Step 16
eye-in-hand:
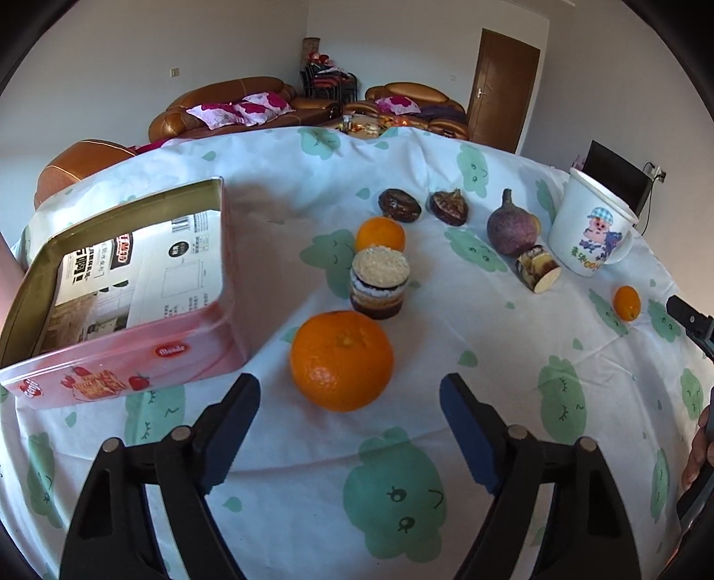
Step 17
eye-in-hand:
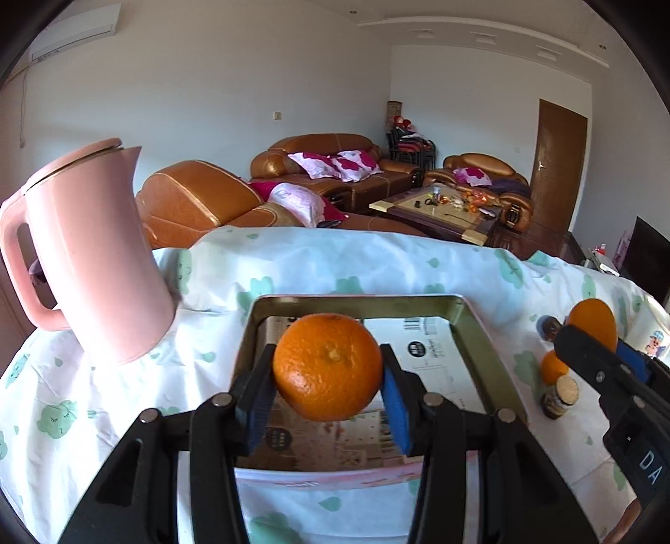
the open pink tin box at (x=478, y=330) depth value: 20 centimetres
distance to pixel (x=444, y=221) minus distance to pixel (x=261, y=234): 114 centimetres
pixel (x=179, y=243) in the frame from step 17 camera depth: 117 centimetres
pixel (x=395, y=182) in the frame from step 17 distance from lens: 270 centimetres
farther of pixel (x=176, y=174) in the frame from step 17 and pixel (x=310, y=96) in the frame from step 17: Pixel (x=310, y=96) in the frame from step 17
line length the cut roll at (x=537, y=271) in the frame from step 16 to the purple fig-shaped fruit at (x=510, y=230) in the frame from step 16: 4 centimetres
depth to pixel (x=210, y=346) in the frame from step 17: 21 centimetres
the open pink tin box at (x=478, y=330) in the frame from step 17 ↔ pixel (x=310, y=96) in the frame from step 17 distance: 326 centimetres
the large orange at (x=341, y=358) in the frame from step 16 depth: 11 centimetres
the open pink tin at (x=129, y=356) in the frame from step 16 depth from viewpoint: 9 centimetres
